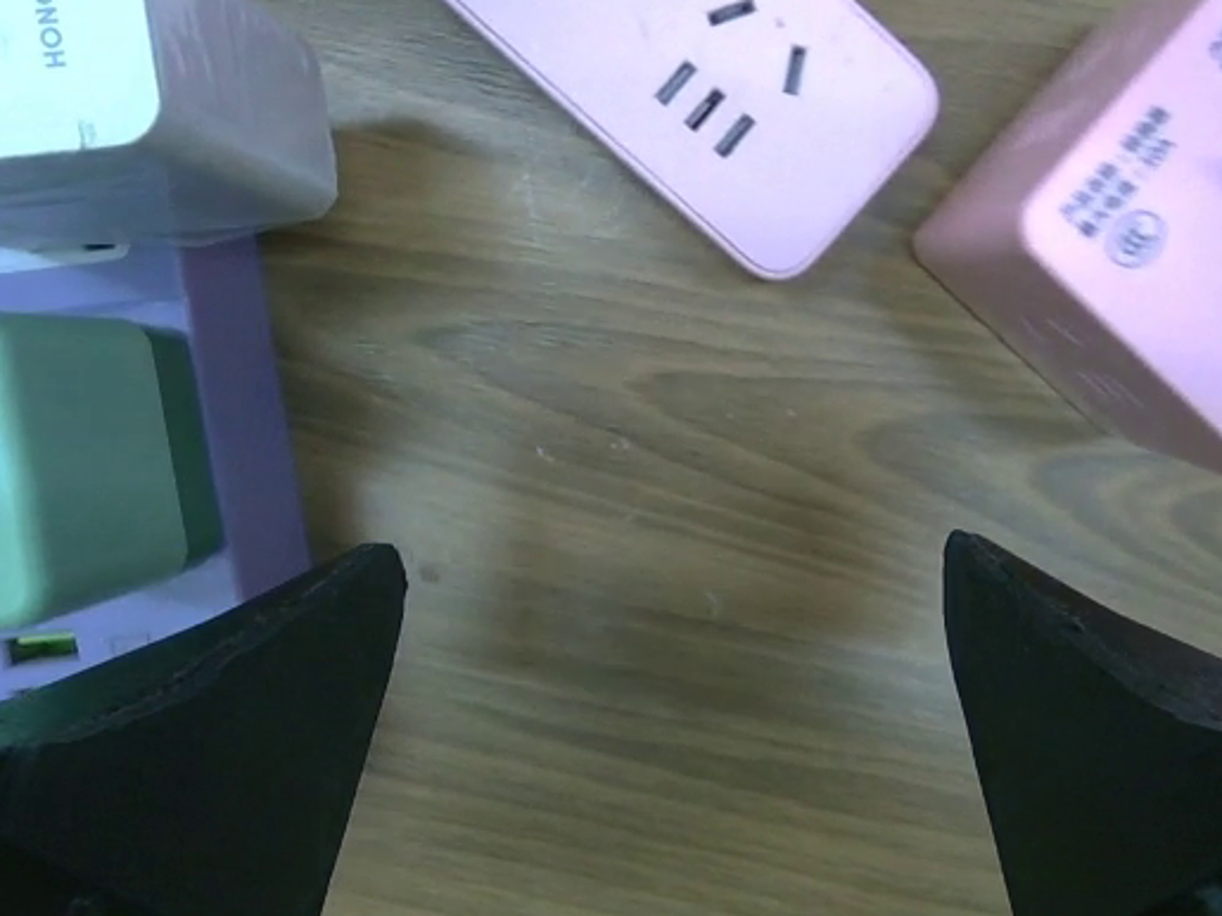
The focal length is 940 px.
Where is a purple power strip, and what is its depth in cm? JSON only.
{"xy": [205, 293], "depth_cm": 15.9}
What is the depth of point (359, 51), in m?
0.18
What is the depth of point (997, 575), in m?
0.12
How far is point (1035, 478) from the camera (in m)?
0.19
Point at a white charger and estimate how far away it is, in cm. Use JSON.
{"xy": [124, 100], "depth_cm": 9.8}
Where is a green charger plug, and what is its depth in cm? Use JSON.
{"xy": [77, 499], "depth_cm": 12.2}
